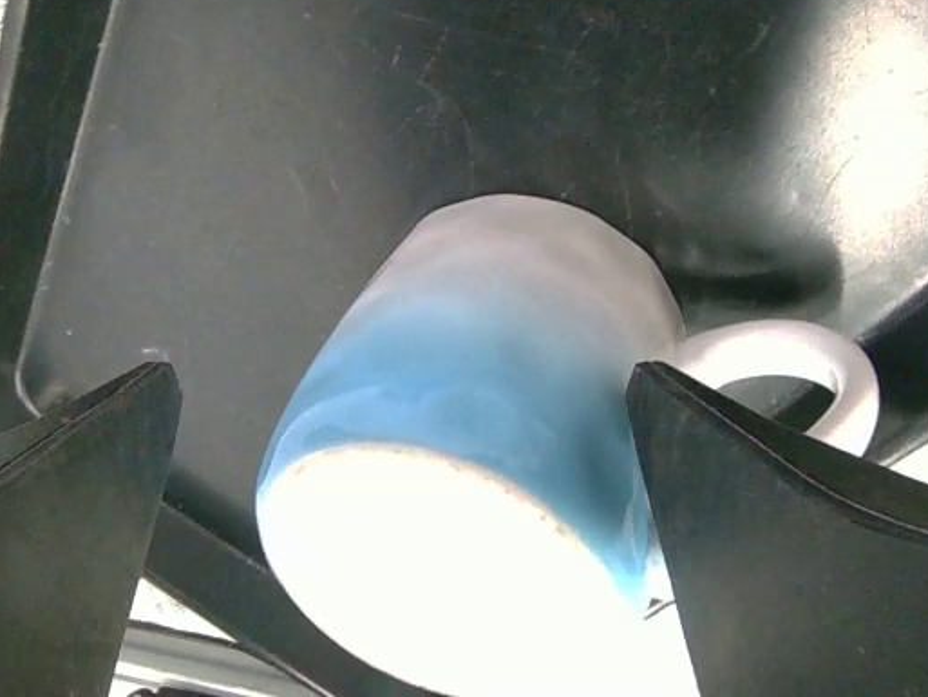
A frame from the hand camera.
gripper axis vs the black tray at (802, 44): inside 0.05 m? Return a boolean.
False
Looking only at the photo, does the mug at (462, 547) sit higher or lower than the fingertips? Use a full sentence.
The mug at (462, 547) is lower in the photo.
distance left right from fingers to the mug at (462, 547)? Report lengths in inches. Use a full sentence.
In the left-right direction, the mug at (462, 547) is displaced from the claw by 0.4 in to the right.
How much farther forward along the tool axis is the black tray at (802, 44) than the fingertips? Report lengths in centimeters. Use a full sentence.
The axial distance from the jaws to the black tray at (802, 44) is 6.0 cm.
